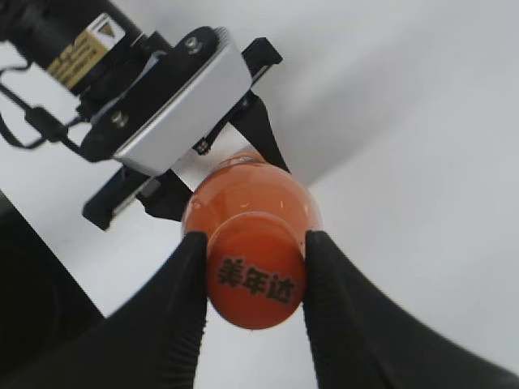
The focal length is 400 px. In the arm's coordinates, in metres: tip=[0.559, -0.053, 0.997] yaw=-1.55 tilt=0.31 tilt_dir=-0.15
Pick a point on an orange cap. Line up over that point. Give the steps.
Orange cap: at (256, 279)
Where the gripper would land: (257, 262)
Error right in the picture ≈ -0.001 m
Error up in the picture ≈ -0.002 m
Picture right, in the arm's axes = (cos(yaw), sin(yaw)) = (cos(-1.55), sin(-1.55)) = (0.021, -1.000)
Picture up, in the arm's axes = (-sin(yaw), cos(yaw)) = (1.000, 0.021)
Move = error right * picture right + error up * picture up = -0.001 * (0.021, -1.000) + (-0.002) * (1.000, 0.021) = (-0.002, 0.001) m
Target = tip + move = (0.559, -0.053) + (-0.002, 0.001) = (0.557, -0.052) m
Length of the move = sqrt((-0.002)^2 + 0.001^2) = 0.002 m
Already lined up (within 0.02 m)? 0.002 < 0.02, so yes
